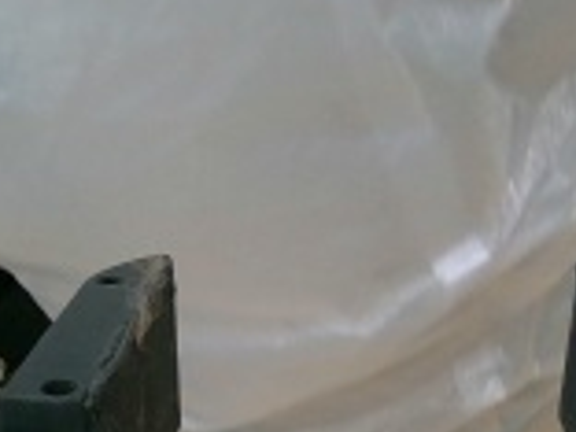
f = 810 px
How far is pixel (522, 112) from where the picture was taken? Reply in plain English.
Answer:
Along the camera's viewing axis, pixel (522, 112) is 6.6 inches out.
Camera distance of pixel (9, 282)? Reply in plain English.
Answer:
In camera coordinates, pixel (9, 282) has a depth of 10.7 inches.
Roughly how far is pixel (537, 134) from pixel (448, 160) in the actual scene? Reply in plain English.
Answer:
distance from pixel (537, 134) to pixel (448, 160) is roughly 1.2 inches
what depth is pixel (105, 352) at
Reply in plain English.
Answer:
The camera depth at pixel (105, 352) is 3.1 inches.
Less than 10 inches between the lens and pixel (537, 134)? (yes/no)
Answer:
Yes.
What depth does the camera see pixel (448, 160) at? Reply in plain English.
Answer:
The distance from the camera to pixel (448, 160) is 6.1 inches.
